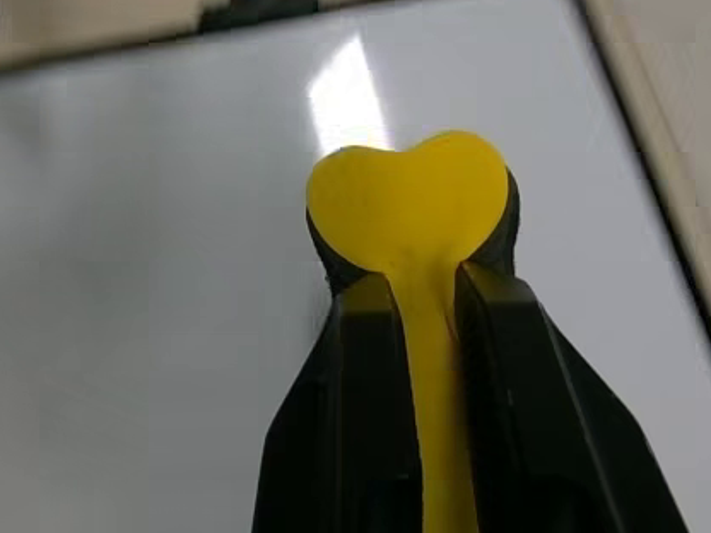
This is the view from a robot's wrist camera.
Between the spot at pixel (438, 292) and the spot at pixel (368, 332), which is further from where the shot was taken? the spot at pixel (438, 292)
Distance between the eraser at pixel (411, 207) and the spot at pixel (458, 342) please
Measure in inches. 1.0 inches
Is the spot at pixel (335, 342) nearer to the camera than the spot at pixel (416, 171), or the other way round? the spot at pixel (335, 342)
Tell me the distance from the viewpoint to the spot at pixel (458, 342). Measure in inches. 3.7 inches
Is the distance from the camera to the spot at pixel (276, 492) greater than the distance to the spot at pixel (453, 236)? True or false? false
